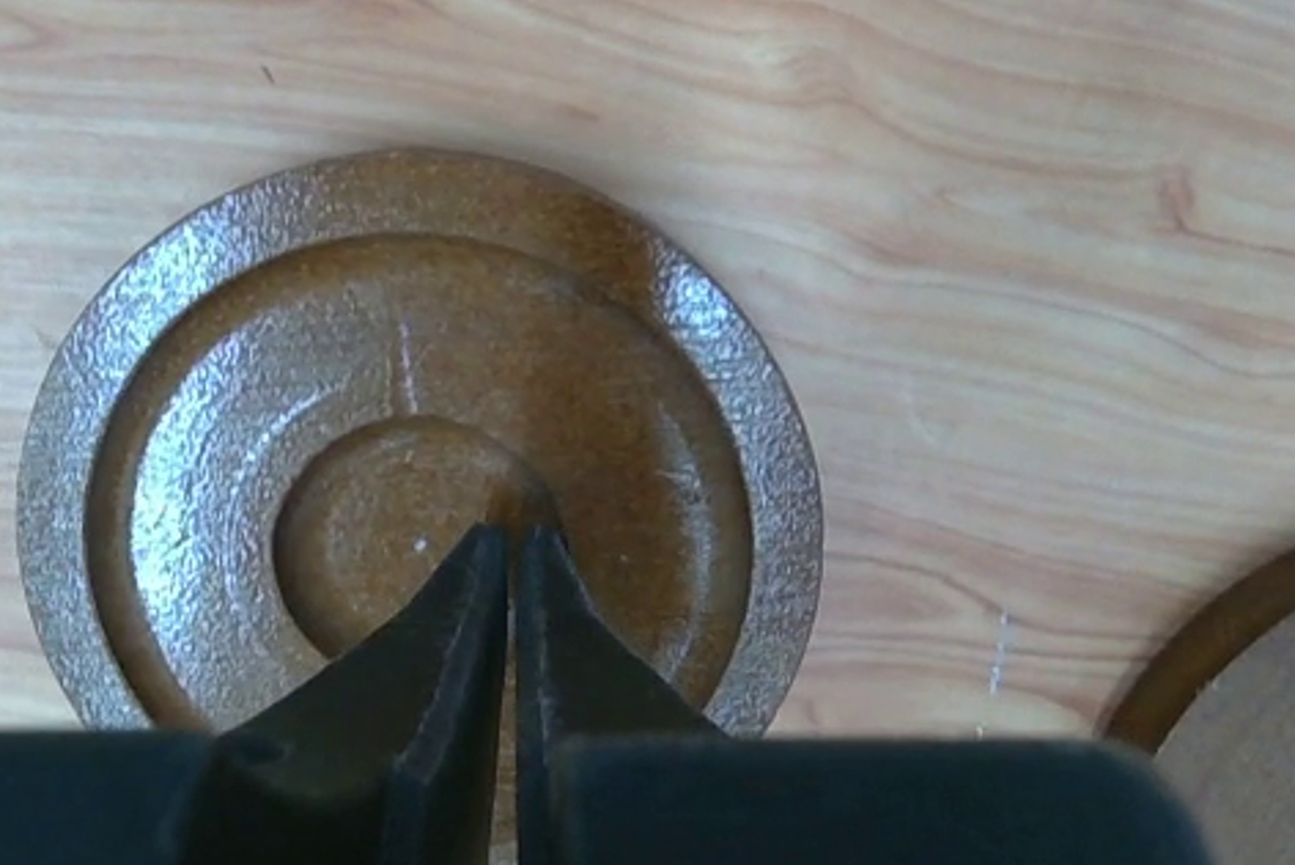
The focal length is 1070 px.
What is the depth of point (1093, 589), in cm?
16.0
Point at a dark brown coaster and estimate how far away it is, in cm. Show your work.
Pixel: (385, 352)
Endpoints: (29, 436), (808, 444)
Apparent span = √((808 − 29)² + (444 − 436)²) = 779 px
Real span ≈ 10.7 cm
Distance = focal length × real span / apparent span = 1070 × 10.7 / 779 = 14.7 cm
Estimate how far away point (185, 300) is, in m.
0.141
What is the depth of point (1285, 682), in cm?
15.5
